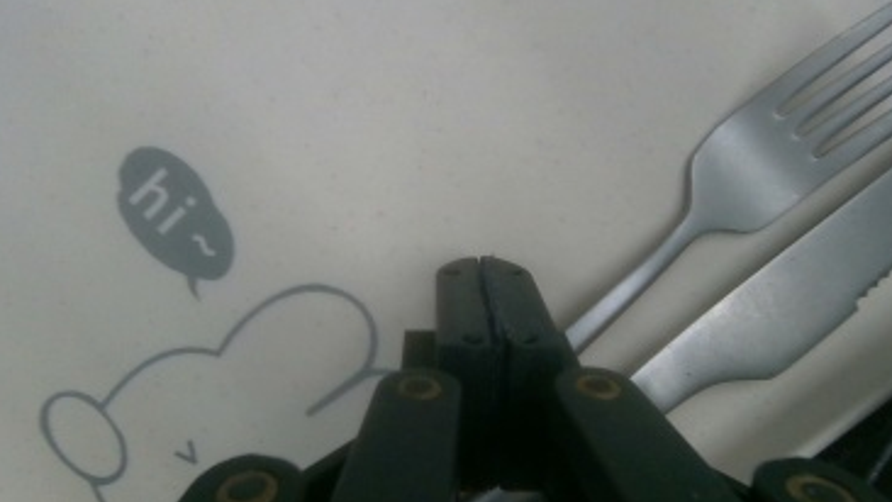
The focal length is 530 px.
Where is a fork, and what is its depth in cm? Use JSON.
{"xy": [778, 147], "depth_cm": 11.5}
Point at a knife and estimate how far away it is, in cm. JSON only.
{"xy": [790, 303], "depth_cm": 11.3}
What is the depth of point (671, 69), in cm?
11.5
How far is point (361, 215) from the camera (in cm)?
11.4
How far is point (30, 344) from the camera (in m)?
0.113
